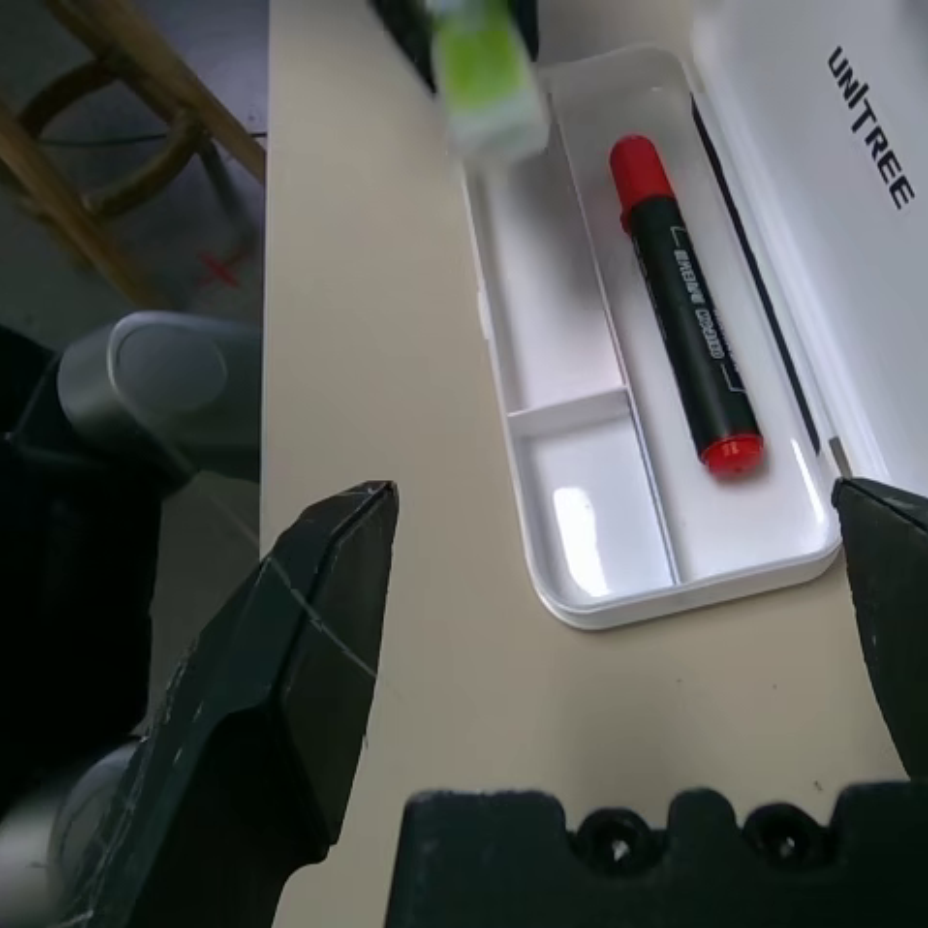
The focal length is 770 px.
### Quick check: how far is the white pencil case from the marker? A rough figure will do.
approx 6 centimetres

